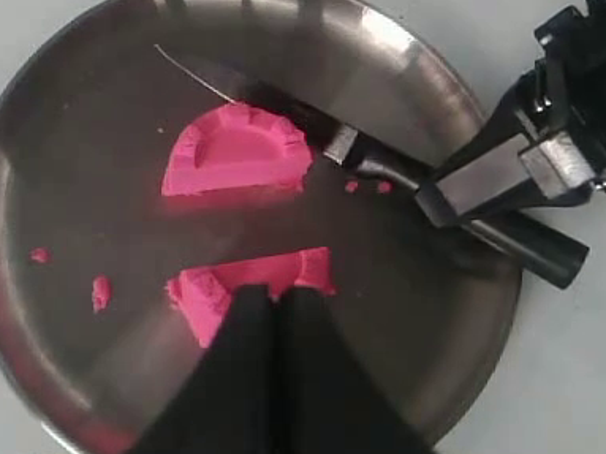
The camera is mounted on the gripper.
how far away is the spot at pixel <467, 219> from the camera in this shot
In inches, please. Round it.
13 inches
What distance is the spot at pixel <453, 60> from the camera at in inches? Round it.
17 inches
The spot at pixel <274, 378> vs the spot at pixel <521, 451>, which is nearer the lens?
the spot at pixel <274, 378>
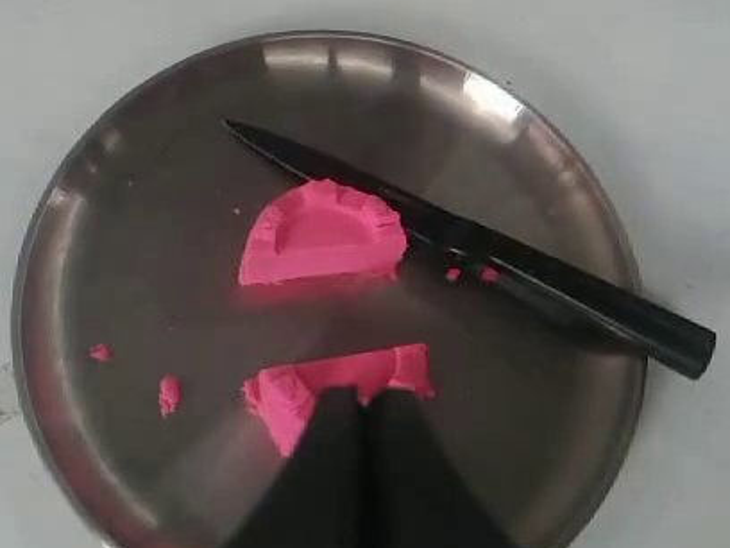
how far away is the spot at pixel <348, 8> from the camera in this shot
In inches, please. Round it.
17 inches
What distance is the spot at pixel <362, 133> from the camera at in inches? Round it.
16 inches
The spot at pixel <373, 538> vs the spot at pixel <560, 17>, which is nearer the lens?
the spot at pixel <373, 538>
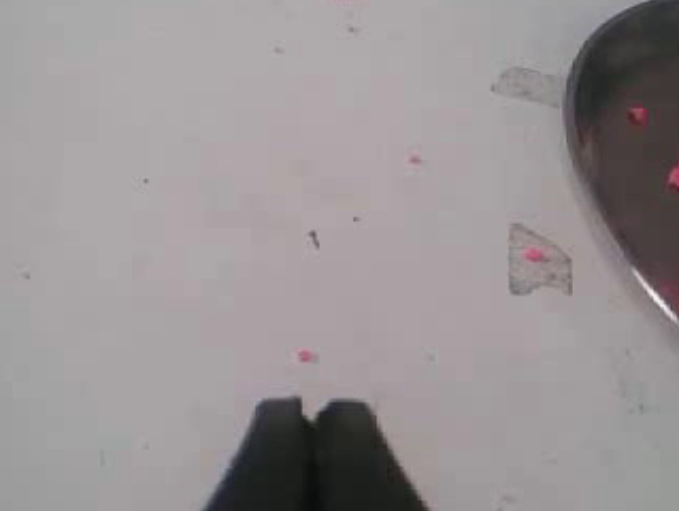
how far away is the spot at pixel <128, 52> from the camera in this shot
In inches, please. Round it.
14 inches
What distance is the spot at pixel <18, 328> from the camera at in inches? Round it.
11 inches
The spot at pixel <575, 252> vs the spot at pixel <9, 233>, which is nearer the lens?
the spot at pixel <9, 233>
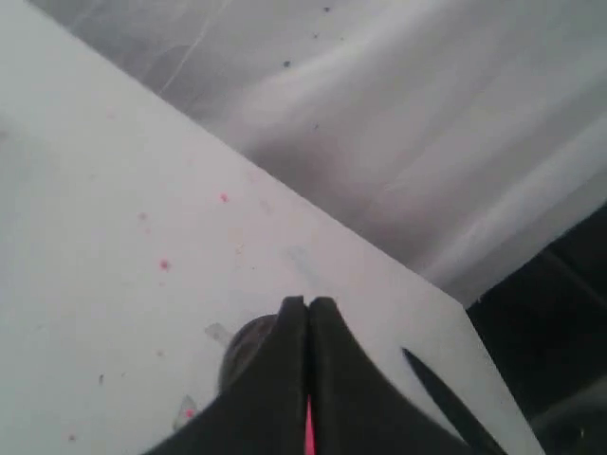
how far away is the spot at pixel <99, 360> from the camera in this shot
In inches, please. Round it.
13 inches
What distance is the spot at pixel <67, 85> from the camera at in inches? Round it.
23 inches
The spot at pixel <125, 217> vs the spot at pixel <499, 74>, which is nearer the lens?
the spot at pixel <125, 217>
